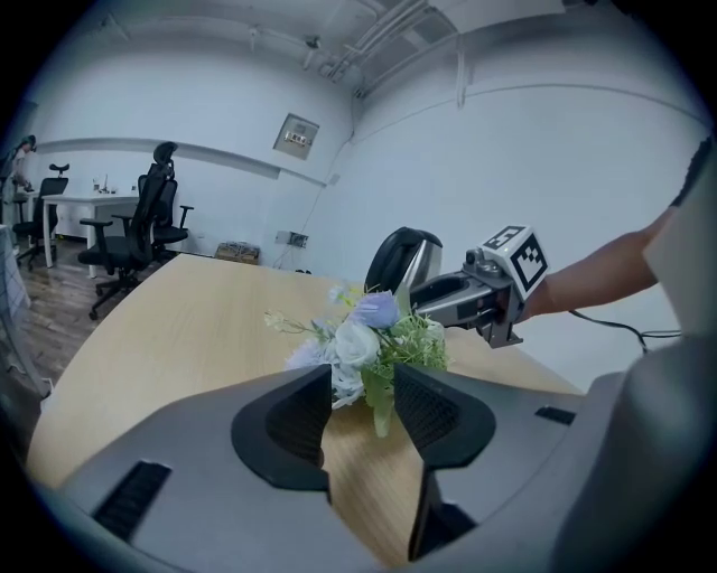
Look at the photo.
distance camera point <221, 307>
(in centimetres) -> 24.4 centimetres
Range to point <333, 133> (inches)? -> 70.9 inches
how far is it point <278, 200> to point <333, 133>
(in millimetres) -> 1187 millimetres
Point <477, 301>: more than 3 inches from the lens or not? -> yep
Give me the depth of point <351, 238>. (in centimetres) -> 154.0 centimetres
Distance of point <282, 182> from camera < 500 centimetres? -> yep
